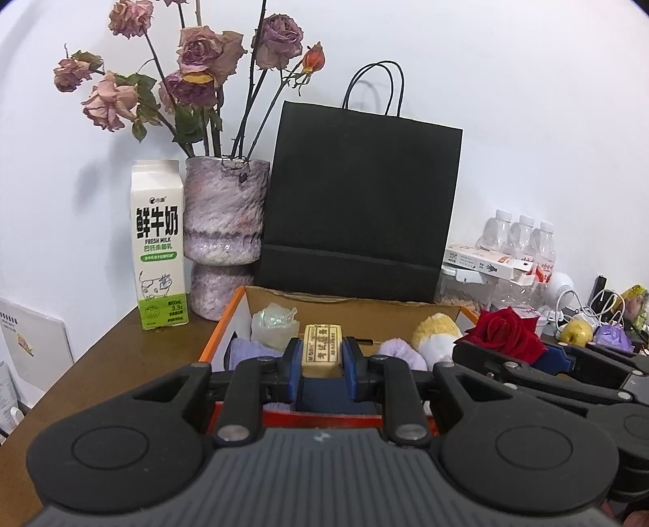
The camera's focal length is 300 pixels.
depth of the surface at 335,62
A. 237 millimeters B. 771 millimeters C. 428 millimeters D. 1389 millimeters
C

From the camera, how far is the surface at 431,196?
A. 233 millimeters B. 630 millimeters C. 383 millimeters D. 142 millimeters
C

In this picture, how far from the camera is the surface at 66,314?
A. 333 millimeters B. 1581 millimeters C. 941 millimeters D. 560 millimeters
D

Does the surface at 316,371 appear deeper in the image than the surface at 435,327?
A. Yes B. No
B

